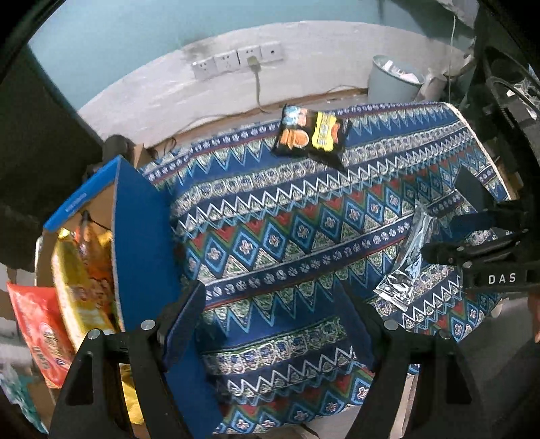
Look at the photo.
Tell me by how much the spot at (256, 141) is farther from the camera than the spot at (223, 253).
My estimate is 0.056 m.
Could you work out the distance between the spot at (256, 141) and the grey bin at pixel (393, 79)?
It's about 0.674 m.
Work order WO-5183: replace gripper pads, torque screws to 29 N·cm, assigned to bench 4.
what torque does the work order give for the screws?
It says 29 N·cm.
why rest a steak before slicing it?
Resting lets the juices settle back into the meat, so less runs out when you cut it.
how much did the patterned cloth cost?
Can't tell the price of the cloth from a photo.
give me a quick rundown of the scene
A surface covered in a dark blue patterned cloth sits by a white wall, with a few packets and wrappers around. An open container holding colourful packets is on the left, and a bin is near the wall at the top right. Black gripper parts show along the bottom, and a black mechanical arm reaches in from the right.
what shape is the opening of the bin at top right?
Round
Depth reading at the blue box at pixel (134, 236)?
Estimated at 0.168 m.
